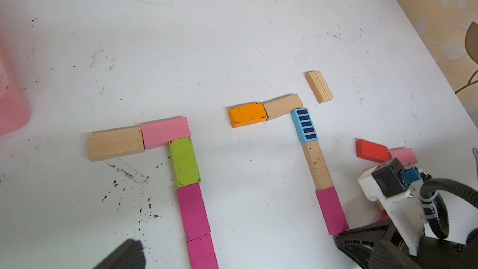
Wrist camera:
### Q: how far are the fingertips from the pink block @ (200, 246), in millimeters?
The gap is 218 mm.

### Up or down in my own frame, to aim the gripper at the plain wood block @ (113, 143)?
It's down in the gripper's frame.

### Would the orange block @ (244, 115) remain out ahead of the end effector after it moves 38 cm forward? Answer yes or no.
No.

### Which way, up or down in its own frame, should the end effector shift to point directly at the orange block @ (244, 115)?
It's down.

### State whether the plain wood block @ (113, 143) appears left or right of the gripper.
Confirmed: left.

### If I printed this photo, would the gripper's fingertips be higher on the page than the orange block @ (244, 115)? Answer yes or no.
No.

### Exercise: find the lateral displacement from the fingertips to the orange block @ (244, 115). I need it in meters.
Maybe 0.023 m left.

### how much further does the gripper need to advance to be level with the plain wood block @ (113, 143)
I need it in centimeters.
18.6 cm.

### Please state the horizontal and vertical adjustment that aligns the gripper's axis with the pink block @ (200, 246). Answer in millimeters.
Move 70 mm left and 165 mm down.

